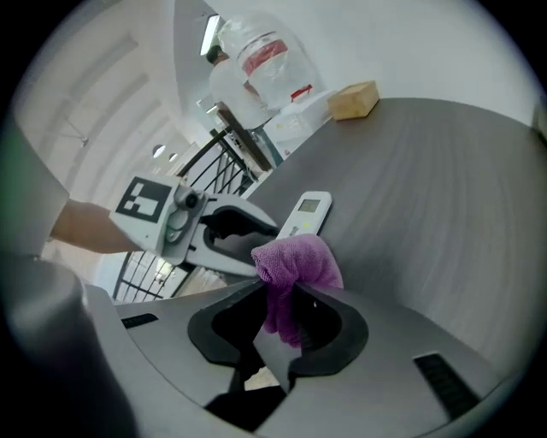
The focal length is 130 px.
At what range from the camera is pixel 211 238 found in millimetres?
155

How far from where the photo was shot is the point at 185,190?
0.419ft

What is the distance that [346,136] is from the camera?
27.4 centimetres

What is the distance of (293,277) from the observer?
0.102m

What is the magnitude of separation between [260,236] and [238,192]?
80.72 inches

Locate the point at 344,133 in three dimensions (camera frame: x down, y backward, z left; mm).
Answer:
(-220, -289, -174)

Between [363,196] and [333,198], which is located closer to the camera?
[363,196]

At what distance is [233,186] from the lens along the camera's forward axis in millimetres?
2086

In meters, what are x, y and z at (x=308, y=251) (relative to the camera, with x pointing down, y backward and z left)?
(0.032, -0.111, -0.027)

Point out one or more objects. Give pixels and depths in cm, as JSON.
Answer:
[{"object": "purple cloth", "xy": [295, 262], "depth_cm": 10.6}]

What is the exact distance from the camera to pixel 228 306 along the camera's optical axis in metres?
0.061

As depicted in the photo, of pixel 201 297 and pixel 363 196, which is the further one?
pixel 363 196

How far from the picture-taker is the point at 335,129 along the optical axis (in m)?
0.330

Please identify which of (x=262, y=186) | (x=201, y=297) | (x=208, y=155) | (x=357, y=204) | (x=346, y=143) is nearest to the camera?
(x=201, y=297)

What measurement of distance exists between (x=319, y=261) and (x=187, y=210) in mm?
152

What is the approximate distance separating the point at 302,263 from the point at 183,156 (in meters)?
5.326

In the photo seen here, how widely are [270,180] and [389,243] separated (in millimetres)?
298

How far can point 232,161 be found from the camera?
1.803 metres
